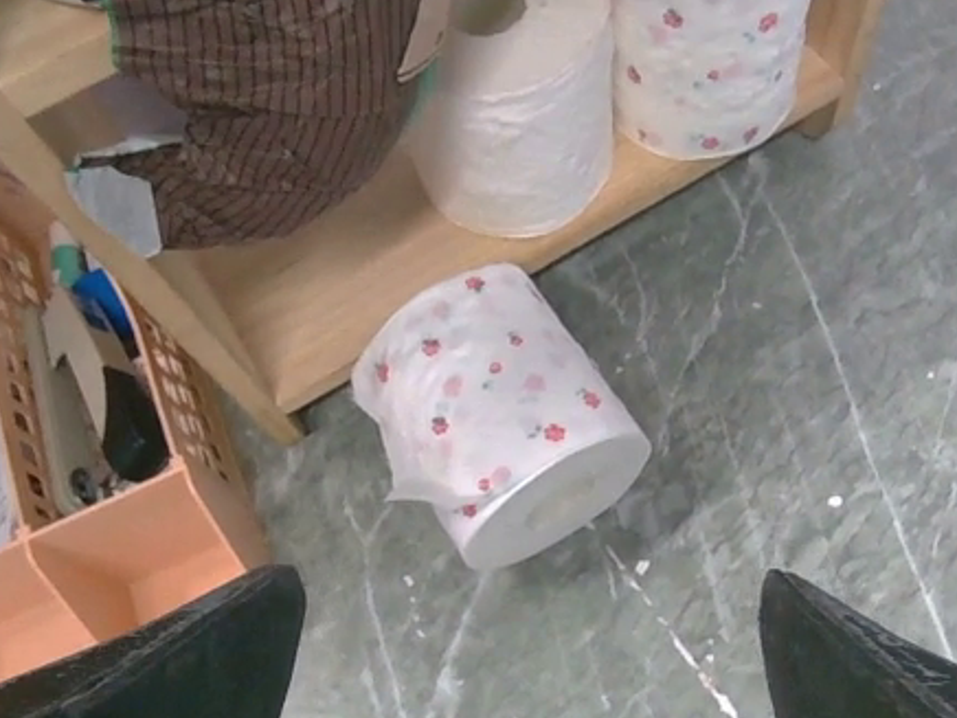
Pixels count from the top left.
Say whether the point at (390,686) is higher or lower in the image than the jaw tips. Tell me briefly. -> The point at (390,686) is lower in the image.
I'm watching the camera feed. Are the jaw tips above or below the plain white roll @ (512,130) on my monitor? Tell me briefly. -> In the picture, the jaw tips are below the plain white roll @ (512,130).
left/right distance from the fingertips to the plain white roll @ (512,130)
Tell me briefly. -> My estimate is 0.028 meters to the left.
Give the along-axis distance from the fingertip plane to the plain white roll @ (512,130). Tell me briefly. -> 0.301 meters.
